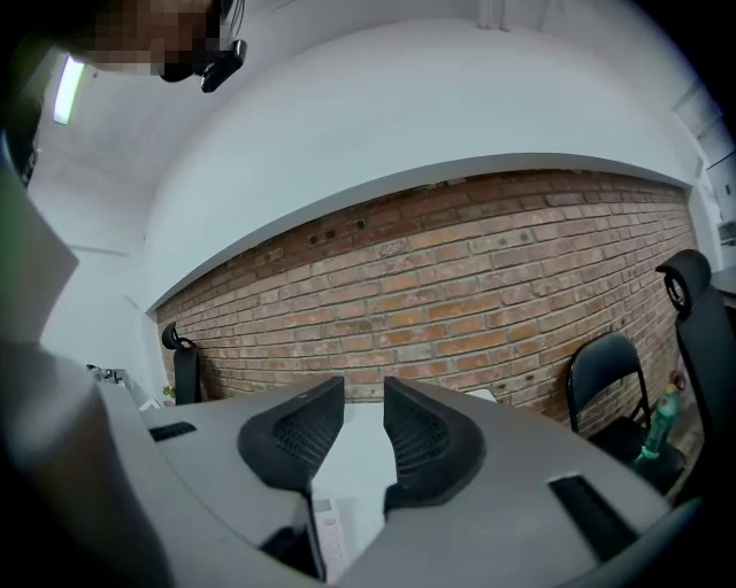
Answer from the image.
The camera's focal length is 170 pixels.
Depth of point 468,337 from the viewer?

48.6 centimeters

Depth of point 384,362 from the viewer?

55.3 centimeters

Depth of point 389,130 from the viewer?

42.5 centimeters

